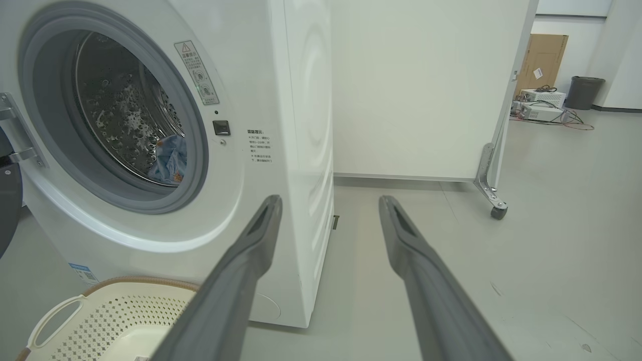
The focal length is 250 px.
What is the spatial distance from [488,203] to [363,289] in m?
0.70

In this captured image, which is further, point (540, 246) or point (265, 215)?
point (540, 246)

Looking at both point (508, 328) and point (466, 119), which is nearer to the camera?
point (508, 328)

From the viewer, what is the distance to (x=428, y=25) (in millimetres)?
764

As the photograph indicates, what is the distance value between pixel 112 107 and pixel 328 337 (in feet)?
2.65

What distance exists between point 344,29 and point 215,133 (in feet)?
2.24

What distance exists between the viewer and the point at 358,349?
54.4cm

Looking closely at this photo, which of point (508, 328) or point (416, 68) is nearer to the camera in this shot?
point (508, 328)

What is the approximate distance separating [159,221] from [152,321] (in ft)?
0.94

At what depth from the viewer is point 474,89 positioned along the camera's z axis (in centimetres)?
84.2

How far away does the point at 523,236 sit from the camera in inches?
32.74

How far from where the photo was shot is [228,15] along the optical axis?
0.27m

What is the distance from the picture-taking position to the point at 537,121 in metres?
2.08

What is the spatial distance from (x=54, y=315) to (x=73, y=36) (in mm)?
518

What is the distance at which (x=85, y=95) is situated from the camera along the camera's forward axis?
48.6 cm

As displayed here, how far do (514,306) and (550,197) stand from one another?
71.5cm

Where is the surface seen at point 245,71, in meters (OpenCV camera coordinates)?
(-0.096, -0.158, 0.299)

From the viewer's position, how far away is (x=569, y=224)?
2.854 feet

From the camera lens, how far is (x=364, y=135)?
0.98 meters

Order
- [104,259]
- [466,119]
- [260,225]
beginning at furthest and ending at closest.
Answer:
[466,119], [104,259], [260,225]

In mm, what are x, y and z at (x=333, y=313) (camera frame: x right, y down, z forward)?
(27, 292, 624)

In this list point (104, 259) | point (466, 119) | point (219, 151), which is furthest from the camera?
point (466, 119)

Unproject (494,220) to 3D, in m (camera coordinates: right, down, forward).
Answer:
(0.652, 0.079, 0.914)
